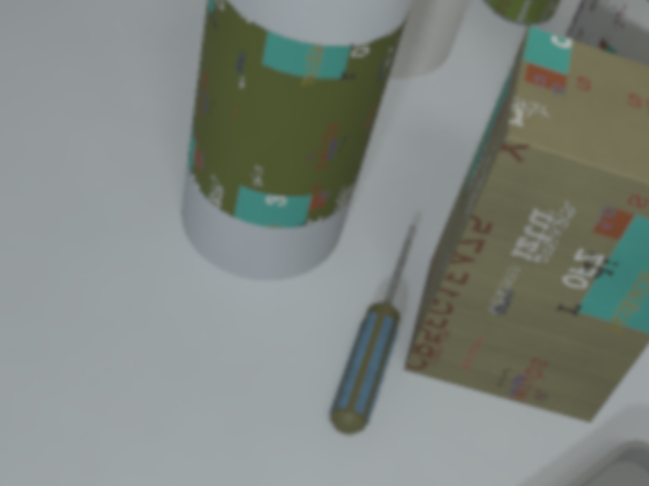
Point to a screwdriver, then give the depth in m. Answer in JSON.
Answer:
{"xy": [369, 358], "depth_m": 0.462}

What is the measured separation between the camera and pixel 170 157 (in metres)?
0.533

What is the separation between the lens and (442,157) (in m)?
0.564

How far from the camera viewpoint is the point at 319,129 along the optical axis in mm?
417

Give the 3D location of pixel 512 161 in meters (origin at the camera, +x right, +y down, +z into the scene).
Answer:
(0.066, -0.029, 0.362)

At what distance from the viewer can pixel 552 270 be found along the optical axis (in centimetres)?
40.1

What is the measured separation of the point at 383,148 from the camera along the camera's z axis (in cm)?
56.1

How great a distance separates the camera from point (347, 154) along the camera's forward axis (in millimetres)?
441

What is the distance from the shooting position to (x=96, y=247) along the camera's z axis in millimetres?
495

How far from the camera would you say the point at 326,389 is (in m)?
0.469
